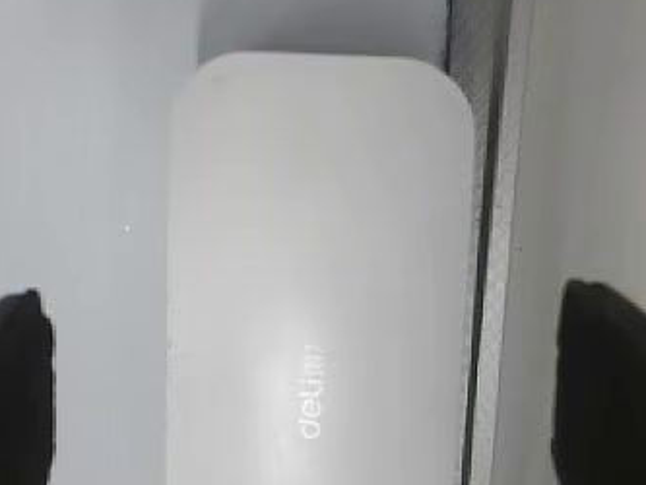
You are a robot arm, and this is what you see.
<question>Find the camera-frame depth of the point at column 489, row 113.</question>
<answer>~225 mm.</answer>
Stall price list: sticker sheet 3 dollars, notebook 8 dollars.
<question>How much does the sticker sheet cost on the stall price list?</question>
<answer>The sticker sheet costs 3 dollars.</answer>
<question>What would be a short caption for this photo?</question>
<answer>Rounded, deli-branded object between gripper fingers</answer>
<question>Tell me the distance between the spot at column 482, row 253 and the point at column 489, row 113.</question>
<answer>~35 mm.</answer>
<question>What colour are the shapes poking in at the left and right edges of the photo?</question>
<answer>They are black.</answer>
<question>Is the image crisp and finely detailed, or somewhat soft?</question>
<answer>The image is somewhat soft, with little fine detail.</answer>
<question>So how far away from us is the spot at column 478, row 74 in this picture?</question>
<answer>~220 mm.</answer>
